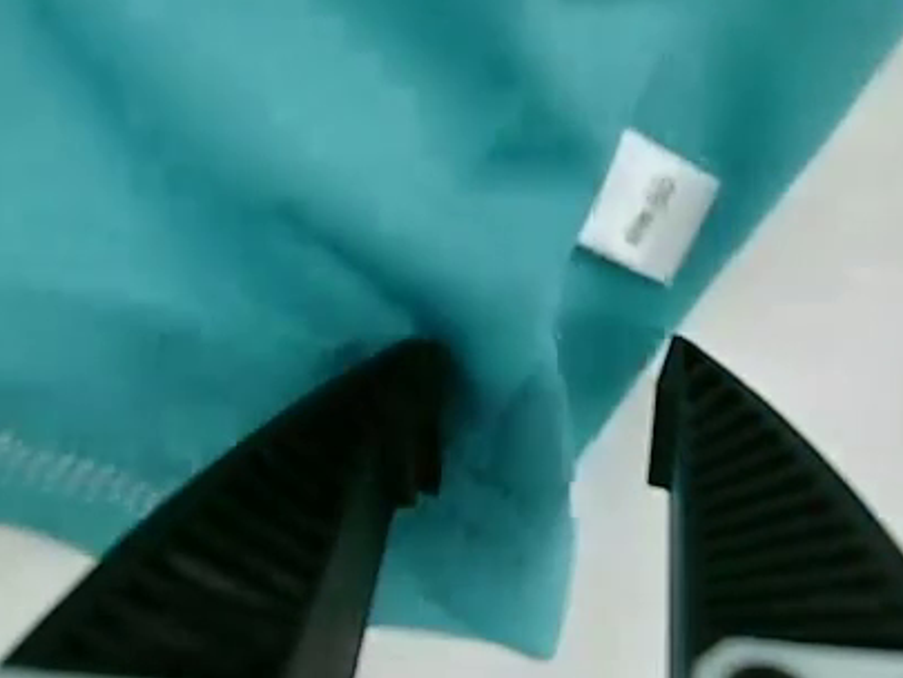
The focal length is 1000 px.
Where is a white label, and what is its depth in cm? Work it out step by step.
Pixel: (647, 206)
Edge pixels: (622, 266), (675, 152)
Apparent size = √((675 − 622)² + (266 − 152)²) = 126 px
Real size ≈ 1.6 cm
Distance from the camera = focal length × real size / apparent size = 1000 × 1.6 / 126 = 12.7 cm
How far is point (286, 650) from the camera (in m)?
0.082
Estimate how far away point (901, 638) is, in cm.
8.0
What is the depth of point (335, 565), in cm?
9.6
